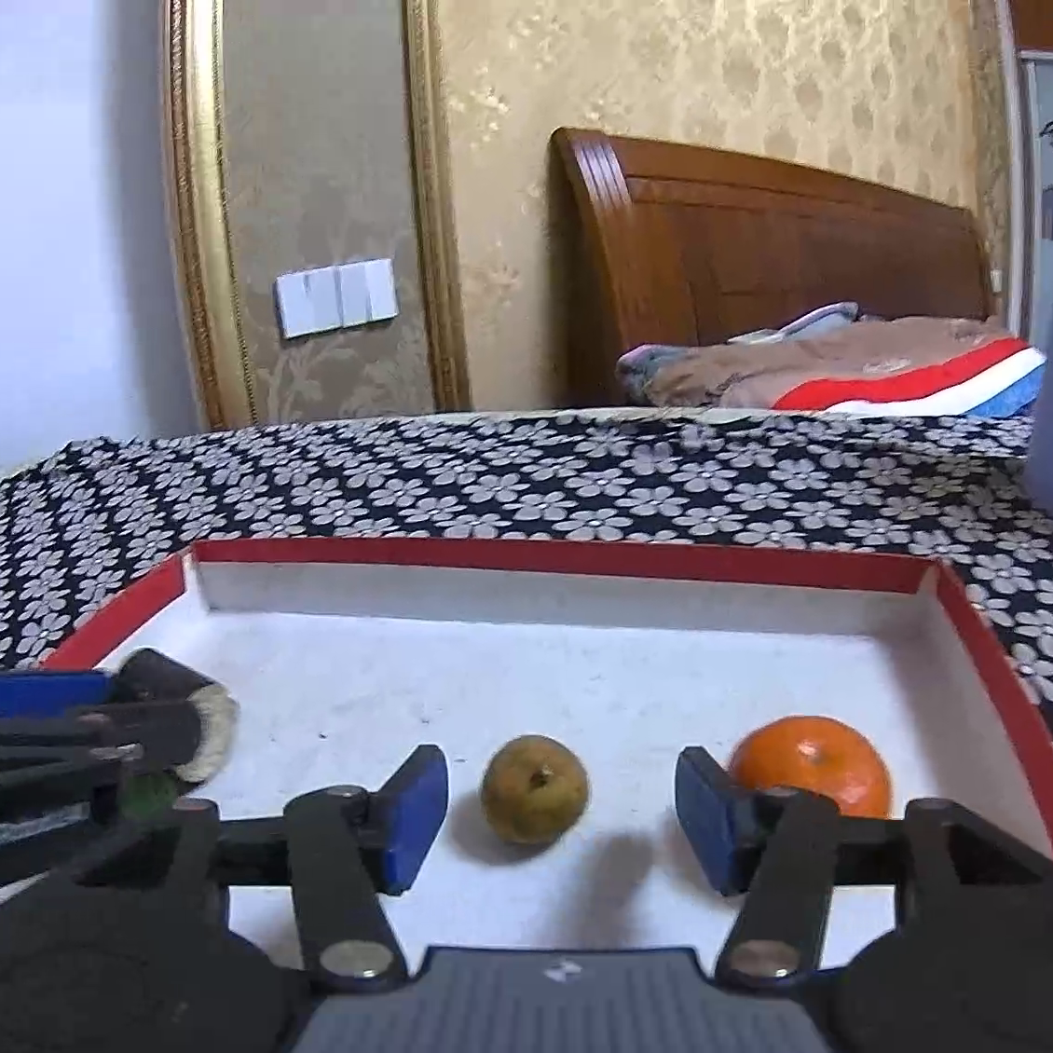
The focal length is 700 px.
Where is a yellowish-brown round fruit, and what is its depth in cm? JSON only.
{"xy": [536, 788], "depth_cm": 16.7}
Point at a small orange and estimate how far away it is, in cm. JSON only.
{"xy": [821, 755], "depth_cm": 15.4}
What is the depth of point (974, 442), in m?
0.471
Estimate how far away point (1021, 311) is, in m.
2.408
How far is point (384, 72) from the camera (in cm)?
78.9
